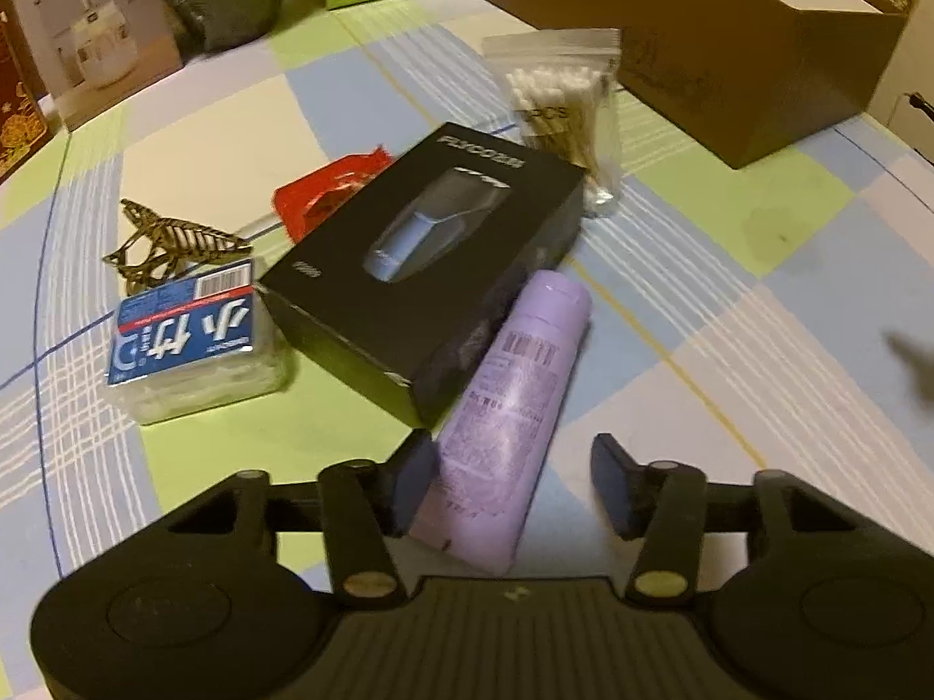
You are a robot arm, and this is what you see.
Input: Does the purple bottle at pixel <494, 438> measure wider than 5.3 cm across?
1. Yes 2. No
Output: 2. No
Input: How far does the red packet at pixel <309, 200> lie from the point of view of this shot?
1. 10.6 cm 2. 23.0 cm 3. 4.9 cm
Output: 2. 23.0 cm
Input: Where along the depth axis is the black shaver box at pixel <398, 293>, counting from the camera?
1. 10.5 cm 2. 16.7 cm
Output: 2. 16.7 cm
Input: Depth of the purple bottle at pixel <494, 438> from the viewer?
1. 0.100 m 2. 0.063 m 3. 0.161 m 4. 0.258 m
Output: 3. 0.161 m
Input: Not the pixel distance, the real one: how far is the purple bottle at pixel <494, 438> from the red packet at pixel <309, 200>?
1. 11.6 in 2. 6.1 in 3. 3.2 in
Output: 2. 6.1 in
